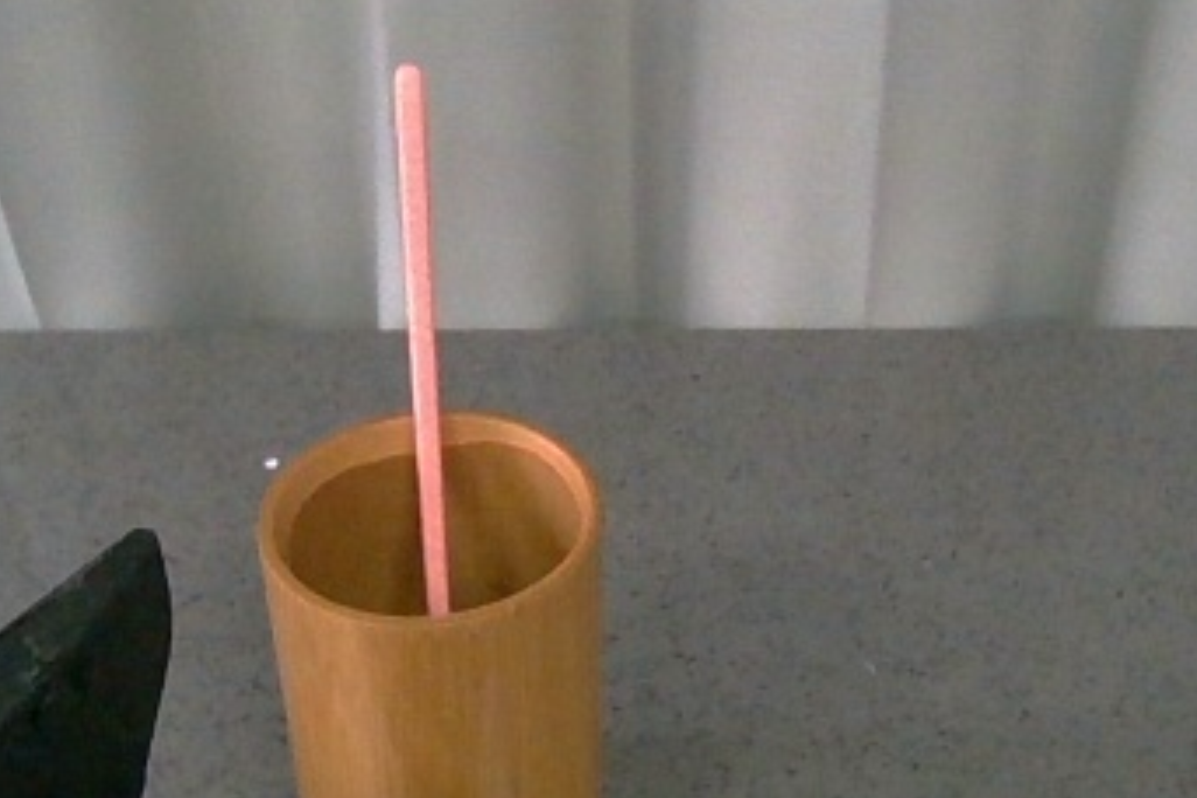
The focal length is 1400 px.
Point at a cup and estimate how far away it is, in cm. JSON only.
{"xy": [439, 729], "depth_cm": 32.1}
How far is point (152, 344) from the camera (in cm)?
64.2
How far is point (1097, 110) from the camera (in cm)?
62.0
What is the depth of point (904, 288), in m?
0.644
